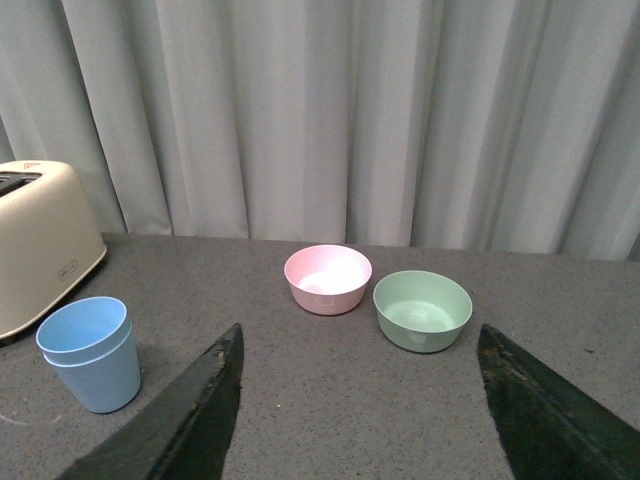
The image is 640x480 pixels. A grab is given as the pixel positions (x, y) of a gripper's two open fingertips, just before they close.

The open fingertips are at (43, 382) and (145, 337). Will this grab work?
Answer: Yes

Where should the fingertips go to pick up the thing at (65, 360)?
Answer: [[40, 367], [139, 326]]

